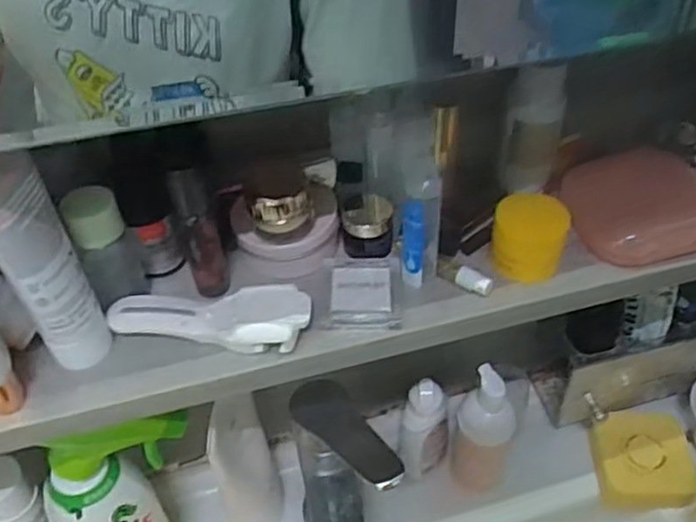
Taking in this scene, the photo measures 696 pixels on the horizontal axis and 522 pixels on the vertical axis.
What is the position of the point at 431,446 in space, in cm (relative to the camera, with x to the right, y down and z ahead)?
(7.4, 16.3, 59.4)

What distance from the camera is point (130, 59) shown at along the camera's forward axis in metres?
0.61

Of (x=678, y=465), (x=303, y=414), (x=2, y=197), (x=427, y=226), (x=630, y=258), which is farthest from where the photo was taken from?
(x=678, y=465)

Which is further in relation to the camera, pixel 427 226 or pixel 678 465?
pixel 678 465

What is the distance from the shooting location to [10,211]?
10.78 inches

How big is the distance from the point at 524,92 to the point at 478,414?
0.909ft

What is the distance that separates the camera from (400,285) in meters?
0.36

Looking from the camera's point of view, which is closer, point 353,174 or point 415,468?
point 353,174

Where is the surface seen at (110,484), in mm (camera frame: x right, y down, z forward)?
(-158, 149, 460)

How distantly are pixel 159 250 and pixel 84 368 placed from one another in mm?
73

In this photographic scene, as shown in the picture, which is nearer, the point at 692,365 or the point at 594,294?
the point at 594,294

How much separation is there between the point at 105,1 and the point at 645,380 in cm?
57.6

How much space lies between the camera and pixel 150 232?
14.35 inches

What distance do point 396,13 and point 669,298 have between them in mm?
330

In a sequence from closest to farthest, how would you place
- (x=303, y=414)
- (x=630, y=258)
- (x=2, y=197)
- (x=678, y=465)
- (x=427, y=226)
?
(x=2, y=197), (x=427, y=226), (x=630, y=258), (x=303, y=414), (x=678, y=465)

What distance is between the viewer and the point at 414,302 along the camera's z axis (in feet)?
1.18

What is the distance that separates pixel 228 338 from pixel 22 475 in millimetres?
260

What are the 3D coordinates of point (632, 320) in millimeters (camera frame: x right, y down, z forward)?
(252, 53, 593)

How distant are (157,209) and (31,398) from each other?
108mm

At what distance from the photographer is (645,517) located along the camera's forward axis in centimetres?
58.8

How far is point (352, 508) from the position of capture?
46.6 cm

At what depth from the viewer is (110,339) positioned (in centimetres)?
35.1

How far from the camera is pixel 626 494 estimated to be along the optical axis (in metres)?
0.59
